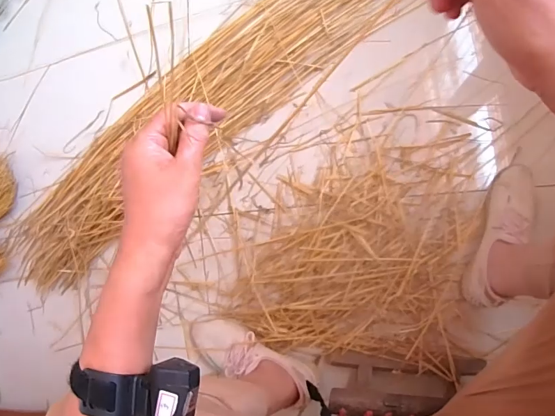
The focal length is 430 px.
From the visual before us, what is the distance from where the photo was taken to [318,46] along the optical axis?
2.309 ft

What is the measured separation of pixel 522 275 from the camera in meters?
0.480

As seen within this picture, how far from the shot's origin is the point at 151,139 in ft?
1.001

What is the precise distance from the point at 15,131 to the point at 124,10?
356 mm

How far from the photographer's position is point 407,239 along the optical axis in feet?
2.190

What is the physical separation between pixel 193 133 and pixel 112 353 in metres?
0.169

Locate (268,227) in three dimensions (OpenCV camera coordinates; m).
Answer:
(-0.015, 0.032, 0.719)

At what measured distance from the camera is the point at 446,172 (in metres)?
0.675

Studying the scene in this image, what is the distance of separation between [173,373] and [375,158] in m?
0.508

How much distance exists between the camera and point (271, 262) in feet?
2.302

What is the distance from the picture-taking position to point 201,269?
0.733 meters

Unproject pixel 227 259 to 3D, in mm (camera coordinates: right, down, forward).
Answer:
(-85, 88, 729)

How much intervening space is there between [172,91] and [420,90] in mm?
426

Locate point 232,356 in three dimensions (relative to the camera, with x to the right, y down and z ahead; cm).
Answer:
(-7.4, 24.0, 66.3)

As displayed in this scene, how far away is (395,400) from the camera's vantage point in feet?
1.691

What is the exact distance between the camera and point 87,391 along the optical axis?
0.869 feet
